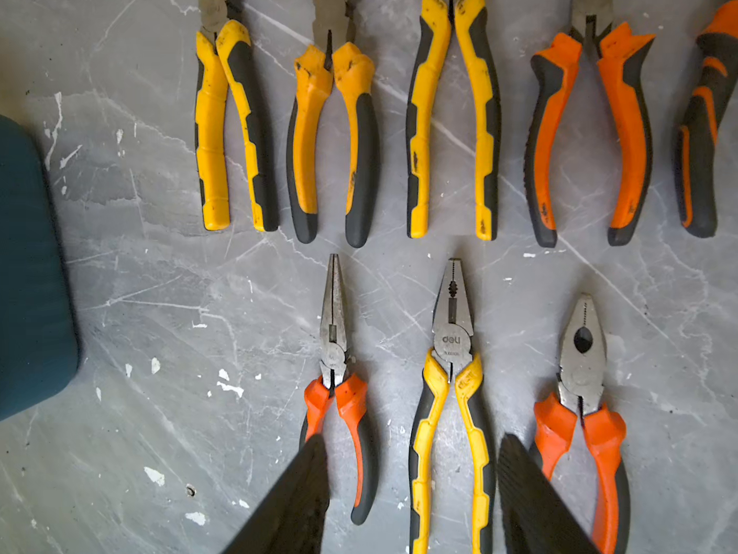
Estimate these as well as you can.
Question: Rotating the image by a full turn, which half holds the orange-handled pliers located at (577, 404), right or left?
Answer: right

Question: Shifting the orange-handled pliers located at (577, 404) which way, right or left in the camera view, would widen the horizontal gap between it and the yellow-handled pliers located at (221, 37)?
Answer: right

